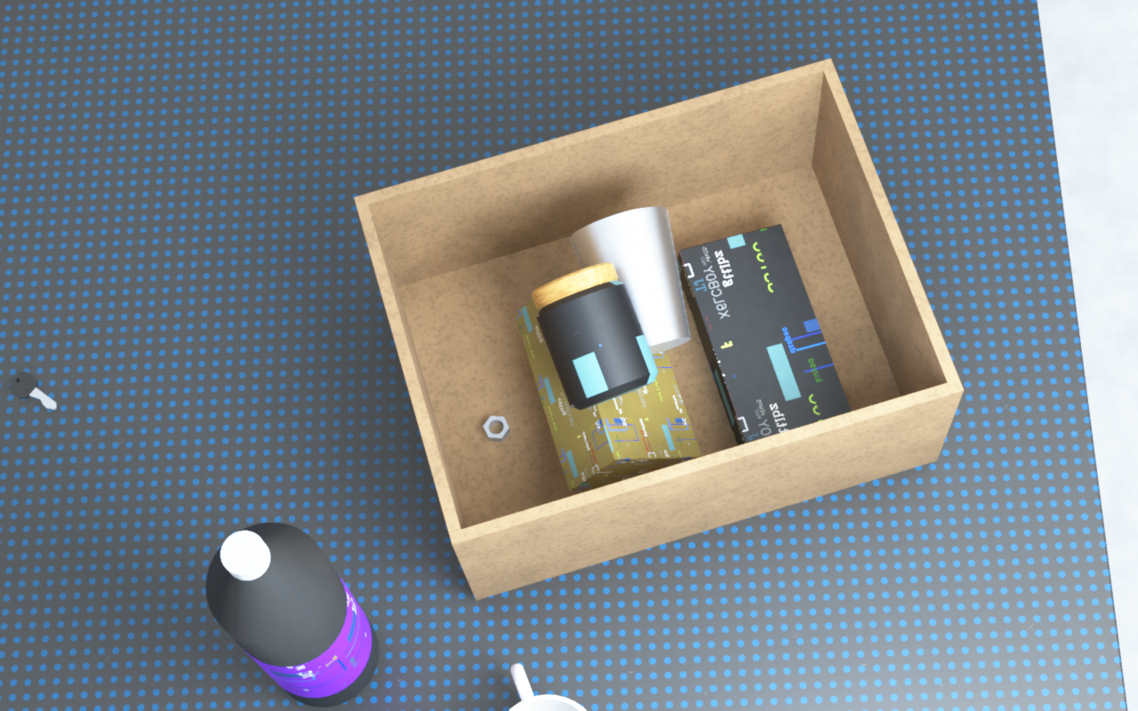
range to the box seen at (760, 334)	1.60 m.
camera range to the cup seen at (641, 269)	1.52 m.
real distance the spot at (399, 269) to the jar seen at (594, 336)	0.27 m.
d(the spot at (1118, 365), the cup seen at (641, 269))	1.09 m.
